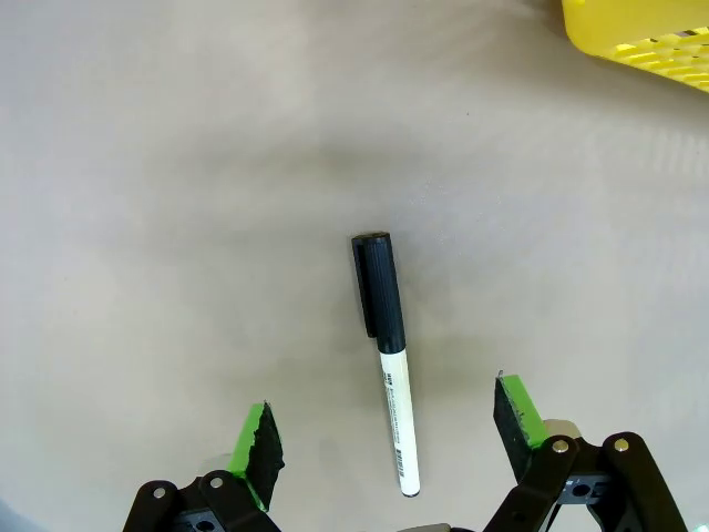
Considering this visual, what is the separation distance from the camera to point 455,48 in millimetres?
149

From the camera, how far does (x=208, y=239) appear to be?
169 mm

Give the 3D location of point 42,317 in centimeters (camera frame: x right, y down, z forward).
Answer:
(-18.2, 2.0, 17.9)

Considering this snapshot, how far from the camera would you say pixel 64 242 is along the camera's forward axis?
0.168 meters

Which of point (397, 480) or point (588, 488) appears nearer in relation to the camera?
point (588, 488)

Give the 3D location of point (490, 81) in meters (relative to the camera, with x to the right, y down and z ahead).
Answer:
(0.057, -0.087, 0.152)

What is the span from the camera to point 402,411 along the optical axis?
18.3 cm

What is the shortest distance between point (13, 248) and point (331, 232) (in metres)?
0.188

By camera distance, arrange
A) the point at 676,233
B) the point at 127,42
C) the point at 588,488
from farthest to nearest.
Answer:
the point at 676,233 > the point at 127,42 > the point at 588,488

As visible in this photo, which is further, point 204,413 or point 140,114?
point 204,413

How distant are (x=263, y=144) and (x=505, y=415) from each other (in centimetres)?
14.1

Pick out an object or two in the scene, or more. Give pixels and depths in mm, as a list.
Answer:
- marker (389, 356): 174 mm

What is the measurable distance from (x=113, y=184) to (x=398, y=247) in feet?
0.452

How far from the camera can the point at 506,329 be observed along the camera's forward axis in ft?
0.587

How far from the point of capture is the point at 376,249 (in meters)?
0.160

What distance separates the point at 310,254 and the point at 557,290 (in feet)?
0.382

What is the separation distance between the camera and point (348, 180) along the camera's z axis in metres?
0.163

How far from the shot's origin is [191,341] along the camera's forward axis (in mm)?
181
